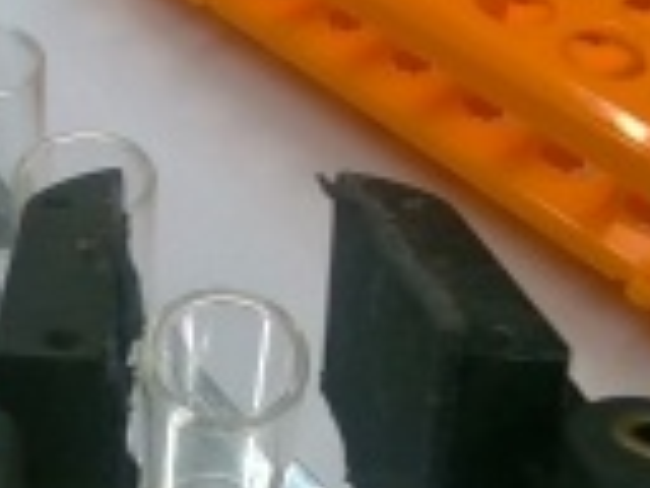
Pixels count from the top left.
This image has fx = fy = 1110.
Compared with the point at (550, 424), is the point at (378, 88) closer to the camera?
nope
Compare the point at (159, 2) with the point at (180, 200): which one is closer to the camera?
the point at (180, 200)
For this image, is the point at (495, 149) less than 5 inches away from the camera?
nope
Need depth of the point at (571, 246) from the camera.
about 9.9 inches
How far away does the point at (286, 144) sit from the point where this was shot?
about 11.2 inches
